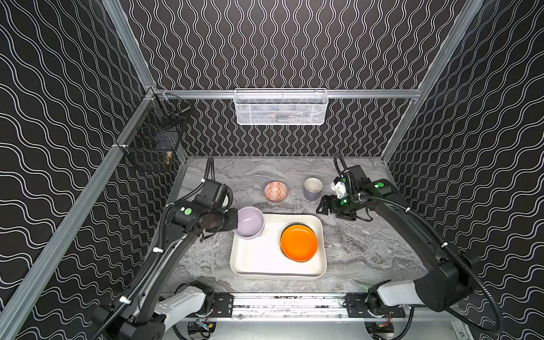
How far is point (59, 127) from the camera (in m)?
0.532
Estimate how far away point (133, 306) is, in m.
0.379
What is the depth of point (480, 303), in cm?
66.7
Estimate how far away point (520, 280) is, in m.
0.556
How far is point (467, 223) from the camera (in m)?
0.715
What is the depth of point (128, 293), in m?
0.390
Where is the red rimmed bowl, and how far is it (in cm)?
(277, 192), 105.6 cm
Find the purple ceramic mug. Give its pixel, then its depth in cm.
(313, 186), 105.0 cm
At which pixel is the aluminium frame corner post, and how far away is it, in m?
(117, 16), 0.715 m
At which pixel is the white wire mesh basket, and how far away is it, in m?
(280, 106), 0.617 m
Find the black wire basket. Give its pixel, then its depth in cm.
(155, 139), 92.5 cm
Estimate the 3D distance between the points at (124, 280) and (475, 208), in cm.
123.9
